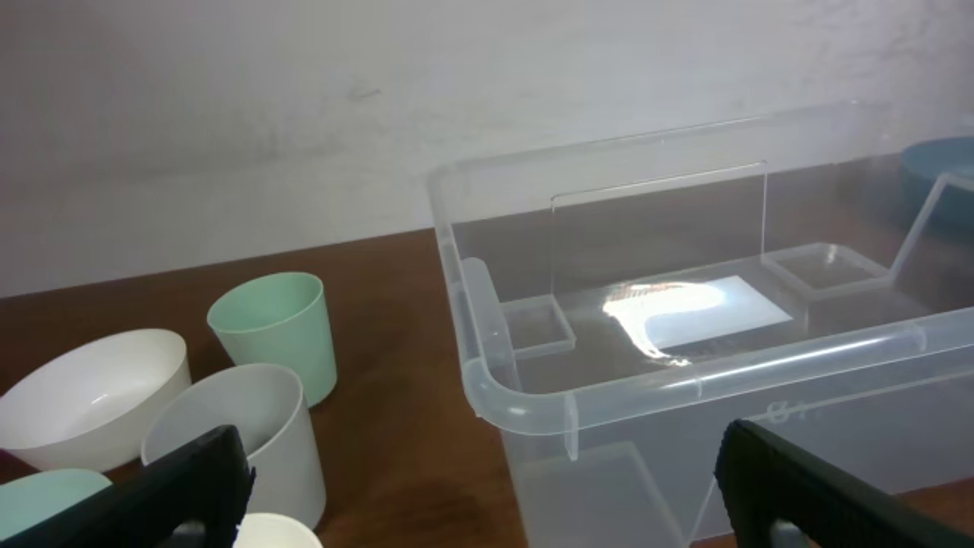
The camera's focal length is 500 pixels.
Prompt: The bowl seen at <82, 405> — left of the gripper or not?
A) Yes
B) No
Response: A

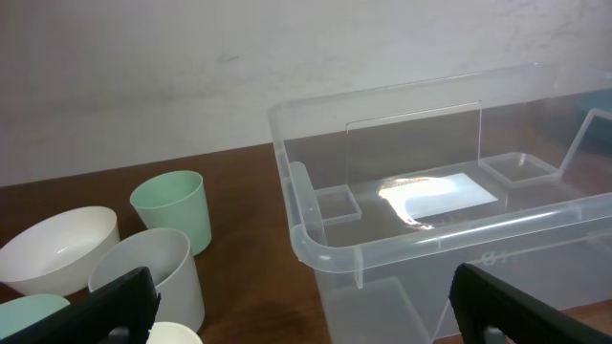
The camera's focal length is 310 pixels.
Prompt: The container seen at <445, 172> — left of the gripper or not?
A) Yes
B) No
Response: B

